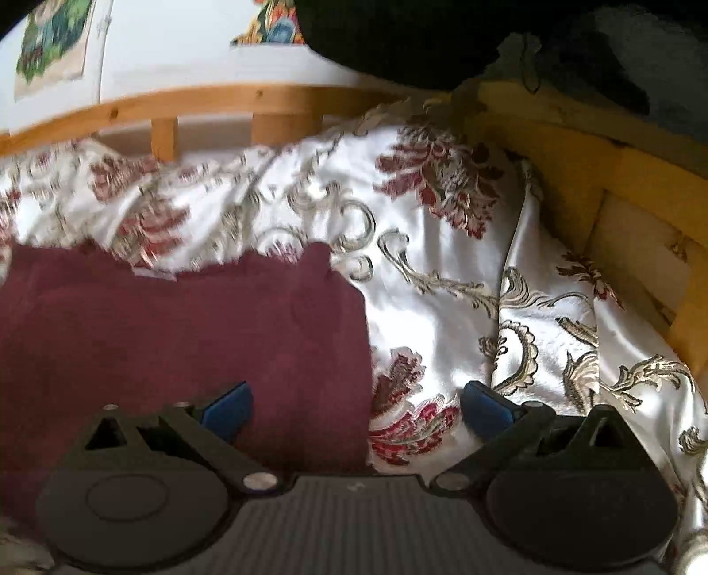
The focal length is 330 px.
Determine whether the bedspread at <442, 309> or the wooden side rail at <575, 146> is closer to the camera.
the bedspread

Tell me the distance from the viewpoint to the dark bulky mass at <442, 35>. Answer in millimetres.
228 millimetres

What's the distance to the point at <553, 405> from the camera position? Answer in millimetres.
119 millimetres

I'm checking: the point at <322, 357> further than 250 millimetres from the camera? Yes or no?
no

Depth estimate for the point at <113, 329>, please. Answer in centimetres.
20 centimetres

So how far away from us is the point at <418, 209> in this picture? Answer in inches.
12 inches

